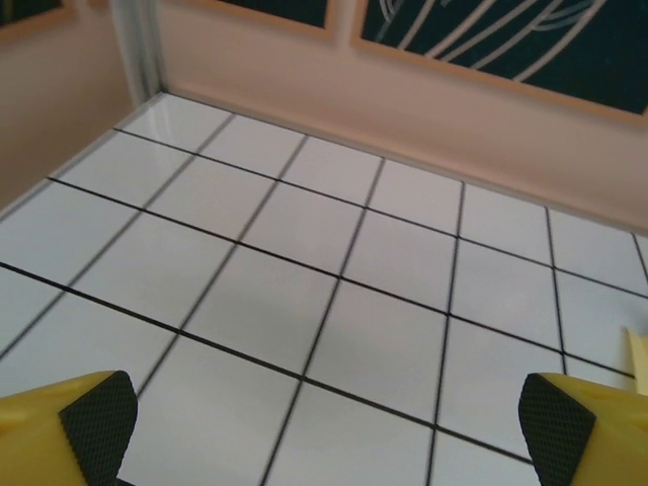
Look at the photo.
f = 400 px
[INFO] the plane at column 640, row 355 observed depth (inches): 13.4
[INFO] the spot at column 64, row 309 observed depth (inches): 12.0
[INFO] the spot at column 378, row 177 observed depth (inches): 18.3
[INFO] the spot at column 613, row 176 observed depth (inches): 18.0
[INFO] the spot at column 325, row 72 observed depth (inches): 19.0
[INFO] the spot at column 320, row 379 observed depth (inches): 11.6
[INFO] the plane at column 640, row 355 to the spot at column 64, row 309 straight line (inches): 18.7
